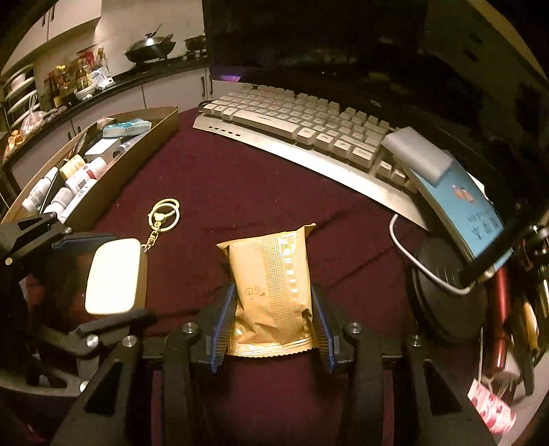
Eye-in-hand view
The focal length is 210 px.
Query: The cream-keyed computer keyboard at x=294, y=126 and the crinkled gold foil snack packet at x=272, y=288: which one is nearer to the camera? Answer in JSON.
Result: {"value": "crinkled gold foil snack packet"}
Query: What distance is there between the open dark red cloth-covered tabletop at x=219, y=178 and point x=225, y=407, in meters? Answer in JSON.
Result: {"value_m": 0.204}
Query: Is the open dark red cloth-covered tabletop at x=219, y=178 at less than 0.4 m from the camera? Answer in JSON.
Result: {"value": true}
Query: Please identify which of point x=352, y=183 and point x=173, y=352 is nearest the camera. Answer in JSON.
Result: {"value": "point x=173, y=352"}
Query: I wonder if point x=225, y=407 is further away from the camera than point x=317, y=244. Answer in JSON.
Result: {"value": false}
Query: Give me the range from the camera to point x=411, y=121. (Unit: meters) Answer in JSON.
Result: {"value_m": 0.227}
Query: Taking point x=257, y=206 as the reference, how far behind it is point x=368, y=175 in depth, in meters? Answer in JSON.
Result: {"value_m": 0.030}
